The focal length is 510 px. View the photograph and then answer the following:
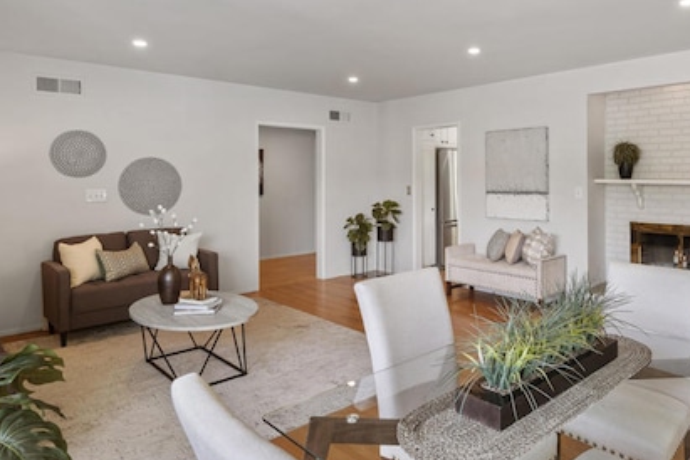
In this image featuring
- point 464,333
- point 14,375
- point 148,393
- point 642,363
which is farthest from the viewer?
point 464,333

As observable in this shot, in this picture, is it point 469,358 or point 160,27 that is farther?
point 160,27

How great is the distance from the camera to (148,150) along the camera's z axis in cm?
555

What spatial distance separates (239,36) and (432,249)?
428cm

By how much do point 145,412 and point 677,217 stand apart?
15.4ft

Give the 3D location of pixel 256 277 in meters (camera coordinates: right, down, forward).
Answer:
(-1.04, 0.57, 6.37)

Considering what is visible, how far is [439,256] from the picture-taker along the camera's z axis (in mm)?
7558

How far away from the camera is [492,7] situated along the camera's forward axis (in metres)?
3.17

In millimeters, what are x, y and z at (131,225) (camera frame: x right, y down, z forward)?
(-2125, -51, 5521)

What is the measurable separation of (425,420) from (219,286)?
178 inches

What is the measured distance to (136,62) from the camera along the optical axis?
5.09 metres

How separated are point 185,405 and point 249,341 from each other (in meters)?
3.50

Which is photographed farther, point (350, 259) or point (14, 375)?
point (350, 259)

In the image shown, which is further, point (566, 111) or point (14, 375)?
point (566, 111)

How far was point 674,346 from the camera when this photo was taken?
2073mm

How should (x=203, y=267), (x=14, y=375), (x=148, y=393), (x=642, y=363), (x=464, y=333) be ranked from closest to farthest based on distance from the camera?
(x=14, y=375) < (x=642, y=363) < (x=148, y=393) < (x=464, y=333) < (x=203, y=267)

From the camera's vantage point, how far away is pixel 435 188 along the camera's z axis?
7.30 m

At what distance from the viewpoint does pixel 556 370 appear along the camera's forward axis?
1546 millimetres

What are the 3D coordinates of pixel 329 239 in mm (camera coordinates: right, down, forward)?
(-169, 119, 6958)

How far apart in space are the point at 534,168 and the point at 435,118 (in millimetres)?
1603

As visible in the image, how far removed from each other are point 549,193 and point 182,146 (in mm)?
3996

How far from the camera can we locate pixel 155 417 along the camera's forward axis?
3.09 meters

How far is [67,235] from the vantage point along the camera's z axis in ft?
17.1
